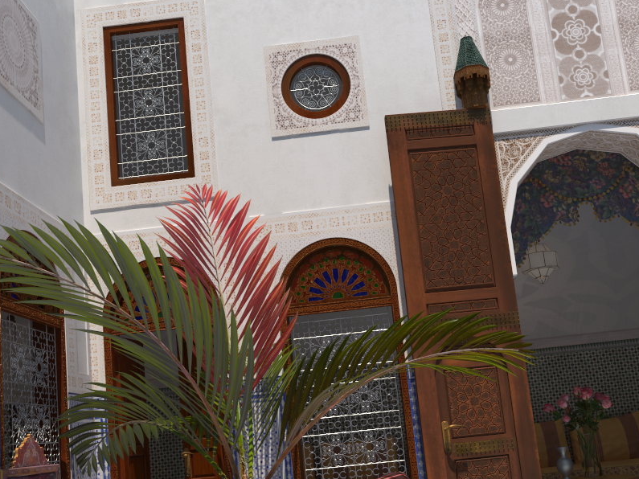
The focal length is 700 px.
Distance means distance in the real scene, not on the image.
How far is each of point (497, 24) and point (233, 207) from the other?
195cm

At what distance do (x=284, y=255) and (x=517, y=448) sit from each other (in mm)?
1583

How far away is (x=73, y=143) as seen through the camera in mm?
4027

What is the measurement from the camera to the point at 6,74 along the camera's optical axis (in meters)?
3.33

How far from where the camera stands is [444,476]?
3377 millimetres

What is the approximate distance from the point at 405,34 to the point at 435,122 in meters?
0.60

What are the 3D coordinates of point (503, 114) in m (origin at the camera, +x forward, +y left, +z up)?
(3.96, -1.01, 0.68)

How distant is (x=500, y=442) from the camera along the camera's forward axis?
343 cm

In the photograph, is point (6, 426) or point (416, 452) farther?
point (6, 426)

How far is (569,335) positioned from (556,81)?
104 inches

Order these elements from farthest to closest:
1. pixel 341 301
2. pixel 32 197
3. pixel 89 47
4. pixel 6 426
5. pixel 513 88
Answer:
1. pixel 6 426
2. pixel 89 47
3. pixel 513 88
4. pixel 341 301
5. pixel 32 197

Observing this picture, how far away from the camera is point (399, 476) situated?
2832 millimetres

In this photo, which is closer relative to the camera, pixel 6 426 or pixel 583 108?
pixel 583 108

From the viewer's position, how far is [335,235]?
152 inches

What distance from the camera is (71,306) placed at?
2.51m

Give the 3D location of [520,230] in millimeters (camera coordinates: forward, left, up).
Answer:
(4075, -1162, 51)

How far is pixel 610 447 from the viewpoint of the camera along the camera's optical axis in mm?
5338

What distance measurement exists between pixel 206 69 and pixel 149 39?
3.02 meters

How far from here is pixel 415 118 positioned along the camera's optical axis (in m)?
3.90

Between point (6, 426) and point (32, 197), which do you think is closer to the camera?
point (32, 197)

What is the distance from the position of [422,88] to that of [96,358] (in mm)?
2336

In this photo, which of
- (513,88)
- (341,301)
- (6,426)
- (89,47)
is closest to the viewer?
(341,301)

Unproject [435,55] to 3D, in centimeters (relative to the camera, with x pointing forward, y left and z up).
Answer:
(411, -65, 102)
